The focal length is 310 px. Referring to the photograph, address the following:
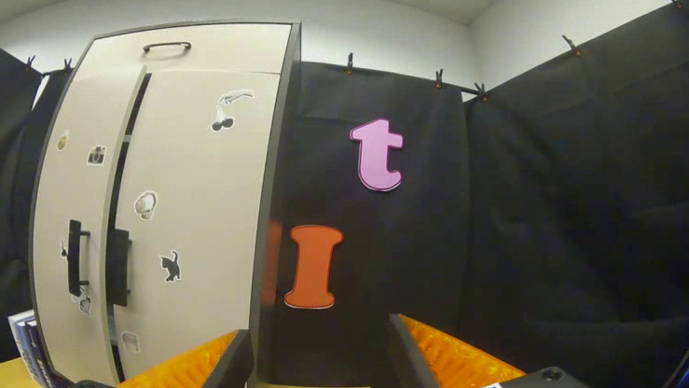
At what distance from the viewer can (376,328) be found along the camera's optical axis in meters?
0.950

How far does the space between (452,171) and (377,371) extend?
3.006 ft

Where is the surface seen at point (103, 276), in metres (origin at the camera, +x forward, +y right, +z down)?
(0.356, -0.394, 0.156)

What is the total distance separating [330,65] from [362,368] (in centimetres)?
139.7

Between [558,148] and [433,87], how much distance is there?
2.160 feet

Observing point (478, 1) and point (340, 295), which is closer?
point (340, 295)

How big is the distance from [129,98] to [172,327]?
1.602 feet

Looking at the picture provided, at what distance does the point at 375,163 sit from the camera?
106.3 centimetres

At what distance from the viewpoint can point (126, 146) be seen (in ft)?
1.424

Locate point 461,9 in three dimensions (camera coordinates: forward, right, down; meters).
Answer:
(1.900, 1.031, -1.734)

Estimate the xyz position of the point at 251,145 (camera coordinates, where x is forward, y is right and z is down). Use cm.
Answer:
(48.7, -15.9, -9.5)

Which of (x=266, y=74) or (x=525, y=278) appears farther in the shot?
(x=525, y=278)

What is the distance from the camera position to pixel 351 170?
1.038m

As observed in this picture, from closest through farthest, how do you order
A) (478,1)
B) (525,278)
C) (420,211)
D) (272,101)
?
(272,101) < (525,278) < (420,211) < (478,1)

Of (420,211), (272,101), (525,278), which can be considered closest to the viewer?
(272,101)

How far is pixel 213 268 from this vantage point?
1.443ft

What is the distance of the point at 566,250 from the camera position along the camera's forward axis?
2.419 ft

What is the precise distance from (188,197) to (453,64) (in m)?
2.093

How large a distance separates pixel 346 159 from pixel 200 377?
38.84 inches

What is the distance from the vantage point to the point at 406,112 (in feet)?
3.819

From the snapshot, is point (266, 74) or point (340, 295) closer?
point (266, 74)

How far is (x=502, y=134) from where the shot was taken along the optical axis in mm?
1088

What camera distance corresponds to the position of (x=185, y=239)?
43.3cm
